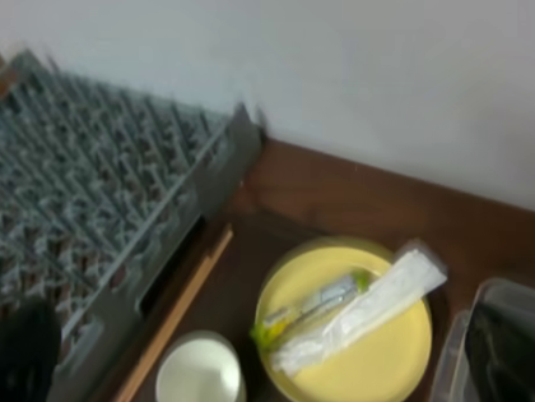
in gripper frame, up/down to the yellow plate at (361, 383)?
down 28.6 cm
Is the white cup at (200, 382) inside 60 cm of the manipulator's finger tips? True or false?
true
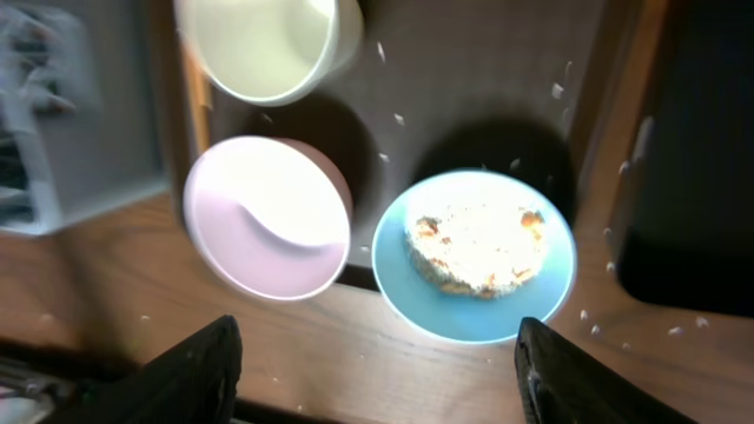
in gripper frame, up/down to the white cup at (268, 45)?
up 6.7 cm
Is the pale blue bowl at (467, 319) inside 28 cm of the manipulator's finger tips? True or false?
true
